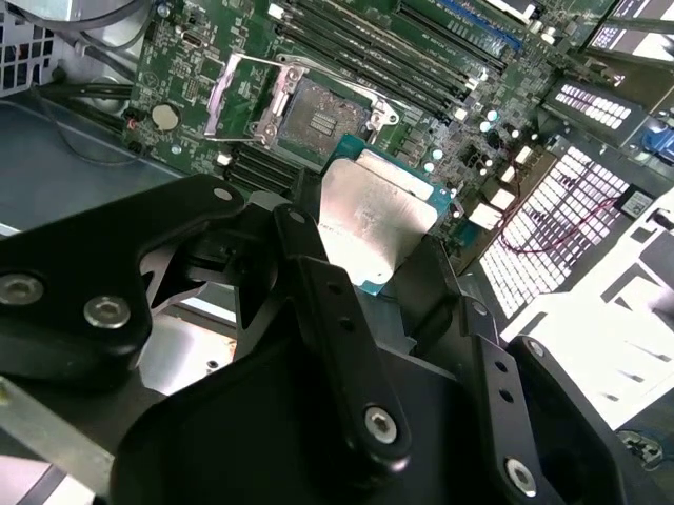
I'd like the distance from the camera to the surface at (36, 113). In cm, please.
about 31.8 cm
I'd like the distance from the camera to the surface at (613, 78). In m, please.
about 0.246 m
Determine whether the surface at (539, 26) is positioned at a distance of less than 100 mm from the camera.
no
